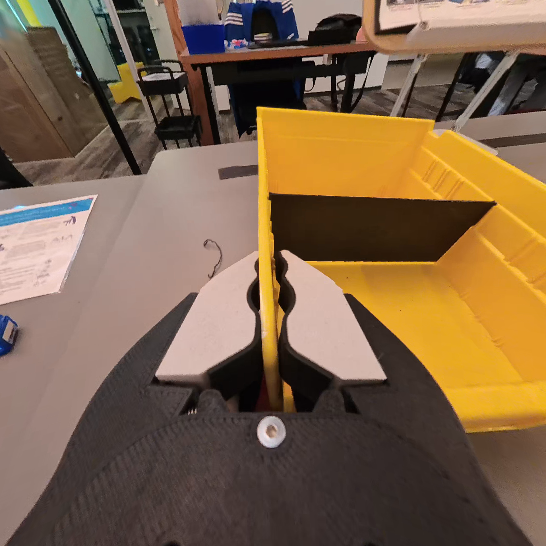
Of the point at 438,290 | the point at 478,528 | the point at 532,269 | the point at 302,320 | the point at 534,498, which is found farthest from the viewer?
the point at 438,290

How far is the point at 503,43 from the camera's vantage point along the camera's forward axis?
0.335m

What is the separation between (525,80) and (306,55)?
2.003m

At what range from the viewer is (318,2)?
3108 millimetres

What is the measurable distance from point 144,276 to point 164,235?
0.247ft

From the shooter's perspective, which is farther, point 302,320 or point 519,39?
point 519,39

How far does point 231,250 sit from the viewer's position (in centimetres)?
29.1

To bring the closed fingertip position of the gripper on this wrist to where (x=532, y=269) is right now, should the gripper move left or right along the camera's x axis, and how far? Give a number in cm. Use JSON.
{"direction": "right", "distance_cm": 18.9}

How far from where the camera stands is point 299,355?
0.226 ft

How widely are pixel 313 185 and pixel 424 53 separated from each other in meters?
0.289

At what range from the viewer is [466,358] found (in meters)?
0.180

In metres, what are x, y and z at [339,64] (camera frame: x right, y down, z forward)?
(0.394, -1.225, 1.347)

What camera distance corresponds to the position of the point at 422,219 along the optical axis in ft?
0.659

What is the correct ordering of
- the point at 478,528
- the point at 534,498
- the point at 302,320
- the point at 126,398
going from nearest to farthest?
the point at 478,528 < the point at 126,398 < the point at 302,320 < the point at 534,498

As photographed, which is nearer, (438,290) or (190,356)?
(190,356)

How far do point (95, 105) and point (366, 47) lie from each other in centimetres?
344.0

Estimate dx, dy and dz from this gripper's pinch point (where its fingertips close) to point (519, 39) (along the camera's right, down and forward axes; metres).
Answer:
(0.355, -0.326, 0.188)

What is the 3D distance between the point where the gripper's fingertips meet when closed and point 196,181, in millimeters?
354

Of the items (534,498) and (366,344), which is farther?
(534,498)

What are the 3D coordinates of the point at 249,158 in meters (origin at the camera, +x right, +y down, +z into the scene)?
(-0.050, -0.242, 0.484)

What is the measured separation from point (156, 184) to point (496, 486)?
0.535 m

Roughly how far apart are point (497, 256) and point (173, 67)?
4.163 meters

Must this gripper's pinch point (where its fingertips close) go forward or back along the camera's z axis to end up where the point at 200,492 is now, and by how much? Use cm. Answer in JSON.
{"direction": "back", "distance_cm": 10.2}

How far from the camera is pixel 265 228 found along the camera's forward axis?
5.06 inches

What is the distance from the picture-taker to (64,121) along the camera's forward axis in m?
2.418

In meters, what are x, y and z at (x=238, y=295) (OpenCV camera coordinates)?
(-0.014, 0.009, 0.092)

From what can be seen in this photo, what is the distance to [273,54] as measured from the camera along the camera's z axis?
121.6 centimetres
